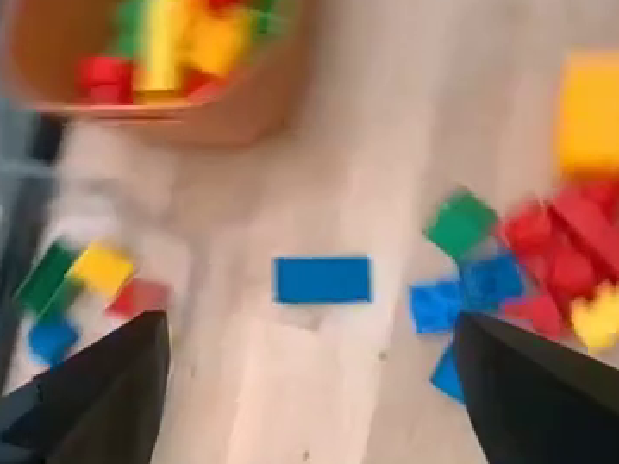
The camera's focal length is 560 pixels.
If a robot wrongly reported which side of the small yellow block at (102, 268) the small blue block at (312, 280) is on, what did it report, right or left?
Left
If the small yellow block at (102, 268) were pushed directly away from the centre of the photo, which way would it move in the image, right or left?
Left
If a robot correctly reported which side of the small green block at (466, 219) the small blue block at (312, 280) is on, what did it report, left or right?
Left
